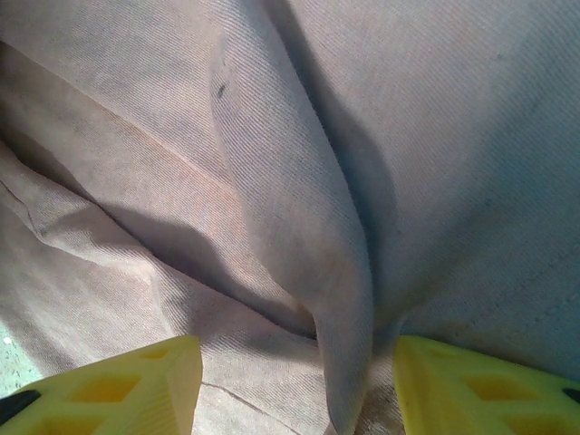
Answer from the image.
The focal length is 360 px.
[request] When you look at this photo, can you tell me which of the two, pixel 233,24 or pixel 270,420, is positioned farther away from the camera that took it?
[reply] pixel 270,420
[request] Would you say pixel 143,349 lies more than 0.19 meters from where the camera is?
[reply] no
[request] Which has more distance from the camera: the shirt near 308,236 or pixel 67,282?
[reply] pixel 67,282
